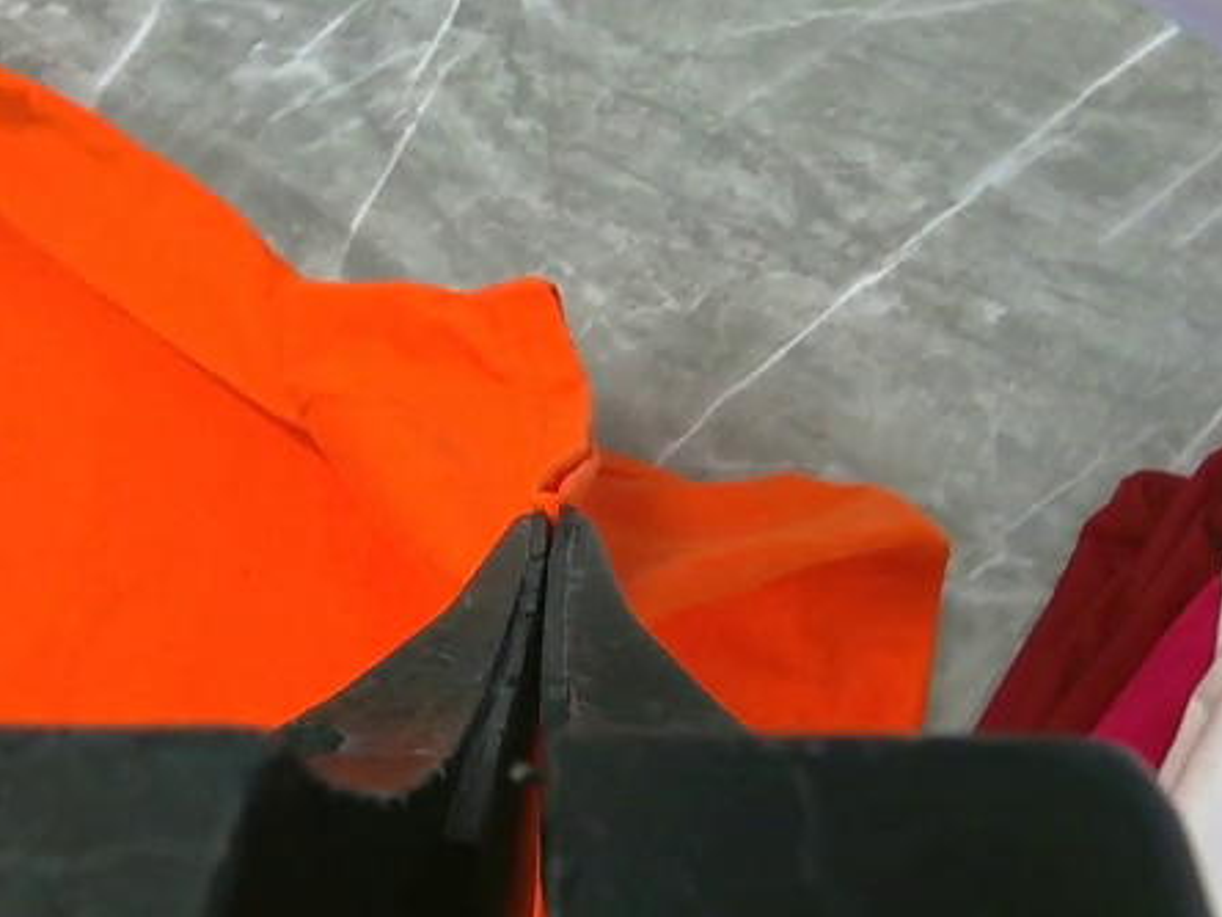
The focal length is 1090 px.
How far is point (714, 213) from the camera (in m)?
0.377
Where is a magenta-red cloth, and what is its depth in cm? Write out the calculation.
Position in the image: (1154, 546)
Edge pixels: (1076, 546), (1167, 626)
Size in pixels = sqrt((1167 - 1076)^2 + (626 - 546)^2) = 121 px
Real size: about 3.6 cm
Distance from the camera = focal length * real size / size in pixels = 1090 * 3.6 / 121 = 32.4 cm
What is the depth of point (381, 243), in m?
0.376
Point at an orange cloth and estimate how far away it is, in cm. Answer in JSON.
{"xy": [48, 455], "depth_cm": 34.9}
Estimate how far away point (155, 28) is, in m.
0.393
